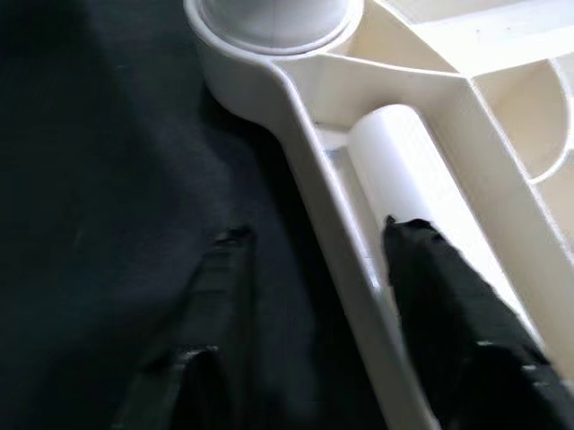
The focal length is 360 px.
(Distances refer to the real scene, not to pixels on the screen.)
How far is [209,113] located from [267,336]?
83 mm

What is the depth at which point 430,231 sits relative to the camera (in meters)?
0.086

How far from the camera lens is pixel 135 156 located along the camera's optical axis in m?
0.125

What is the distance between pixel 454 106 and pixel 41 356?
16.1 cm

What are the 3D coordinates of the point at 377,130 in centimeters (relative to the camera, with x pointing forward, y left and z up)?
(12.9, -3.3, 2.8)

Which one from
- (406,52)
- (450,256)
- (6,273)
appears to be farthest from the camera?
(406,52)

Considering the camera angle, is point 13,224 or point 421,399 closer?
point 421,399

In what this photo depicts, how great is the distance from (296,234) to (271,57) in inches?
2.28

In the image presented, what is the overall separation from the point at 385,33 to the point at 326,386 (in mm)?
129

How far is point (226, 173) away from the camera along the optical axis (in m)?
0.128

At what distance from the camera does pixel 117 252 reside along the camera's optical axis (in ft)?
0.366

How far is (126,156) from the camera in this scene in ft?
0.407

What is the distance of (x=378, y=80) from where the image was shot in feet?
0.425

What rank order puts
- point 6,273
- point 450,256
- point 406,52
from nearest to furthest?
point 450,256 < point 6,273 < point 406,52

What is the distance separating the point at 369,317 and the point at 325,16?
91 mm

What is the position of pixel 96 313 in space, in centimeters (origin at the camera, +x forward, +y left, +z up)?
(10.4, 5.5, -3.1)

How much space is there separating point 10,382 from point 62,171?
6.3 cm

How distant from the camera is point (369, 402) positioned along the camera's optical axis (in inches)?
3.99

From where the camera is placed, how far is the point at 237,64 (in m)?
0.117

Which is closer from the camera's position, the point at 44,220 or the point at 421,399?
the point at 421,399

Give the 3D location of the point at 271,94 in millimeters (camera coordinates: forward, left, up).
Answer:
(119, 5, 38)

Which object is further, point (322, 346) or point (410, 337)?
point (322, 346)

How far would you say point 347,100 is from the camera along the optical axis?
13.6 centimetres
